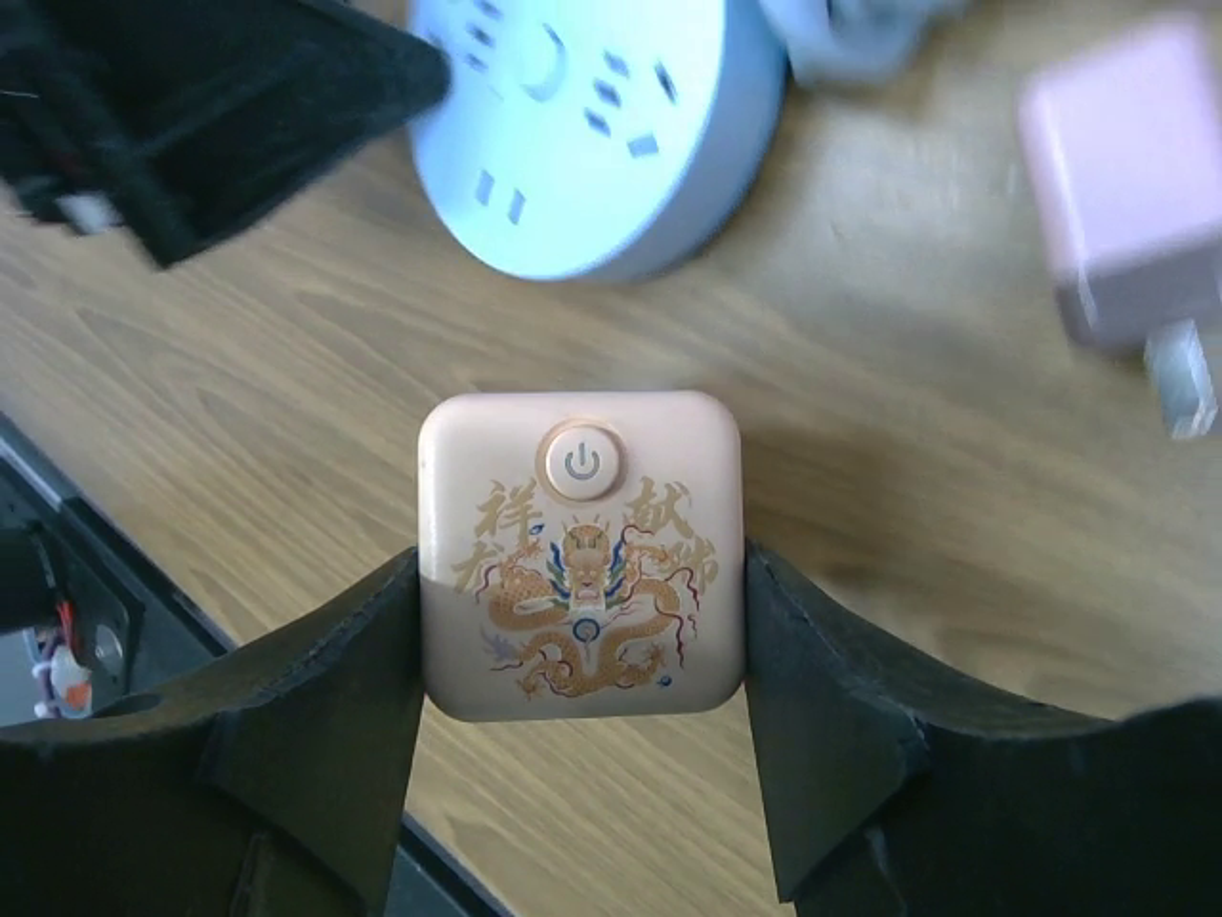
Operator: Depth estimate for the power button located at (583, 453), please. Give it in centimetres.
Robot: 13cm
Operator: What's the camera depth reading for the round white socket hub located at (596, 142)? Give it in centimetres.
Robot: 17cm
